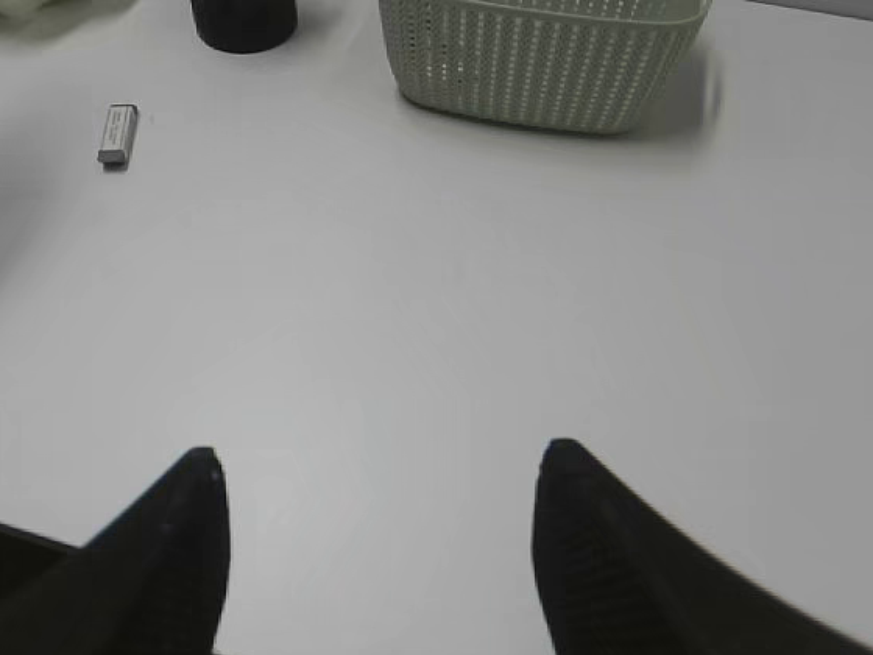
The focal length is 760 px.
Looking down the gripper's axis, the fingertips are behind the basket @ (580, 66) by 15 in.
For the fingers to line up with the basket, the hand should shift 5 in to the right.
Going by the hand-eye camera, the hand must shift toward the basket up.
